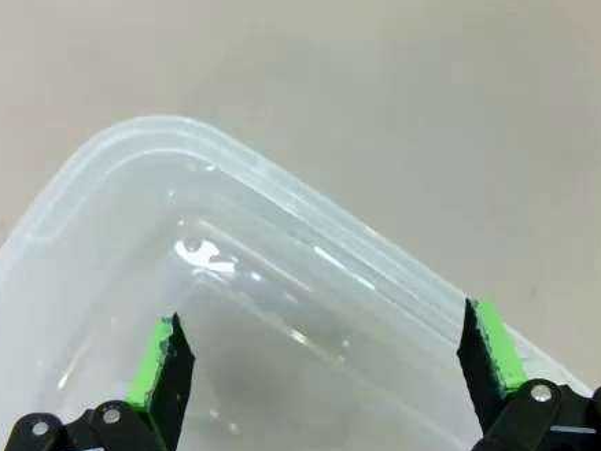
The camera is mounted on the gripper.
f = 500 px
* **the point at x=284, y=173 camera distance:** 0.26 m.
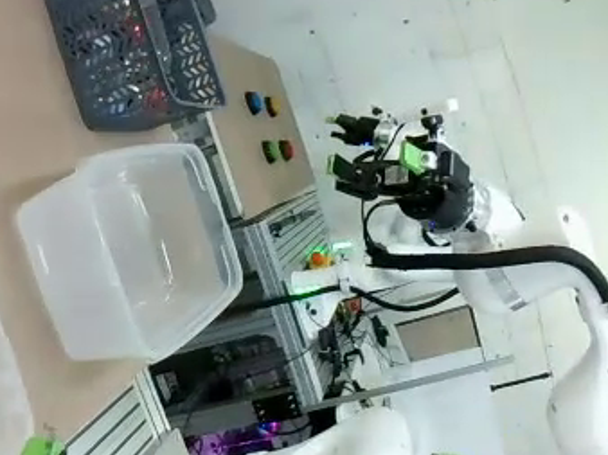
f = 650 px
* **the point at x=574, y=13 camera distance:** 2.45 m.
